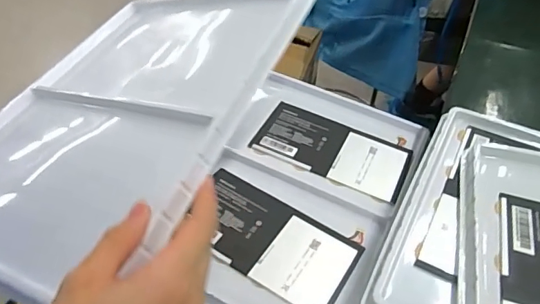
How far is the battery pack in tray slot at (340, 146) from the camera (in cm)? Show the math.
Opposite edges: (262, 125), (404, 180)
Real span ≈ 17.7 cm
Apparent span = √((404 − 262)² + (180 − 125)²) = 152 px
Focal length ≈ 470 px
Depth = focal length × real span ÷ apparent span = 470 × 17.7 ÷ 152 = 54.7 cm
